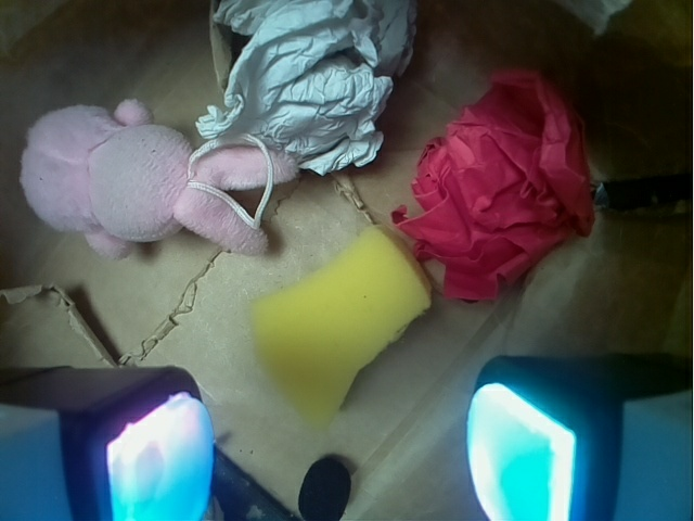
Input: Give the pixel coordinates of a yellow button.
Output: Yellow button not visible.
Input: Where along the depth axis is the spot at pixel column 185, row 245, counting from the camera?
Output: 0.14 meters.
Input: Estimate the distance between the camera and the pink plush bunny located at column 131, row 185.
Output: 0.10 meters.
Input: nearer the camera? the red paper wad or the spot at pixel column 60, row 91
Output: The red paper wad.
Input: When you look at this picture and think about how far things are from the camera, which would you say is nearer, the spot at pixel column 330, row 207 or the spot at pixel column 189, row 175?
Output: The spot at pixel column 189, row 175.
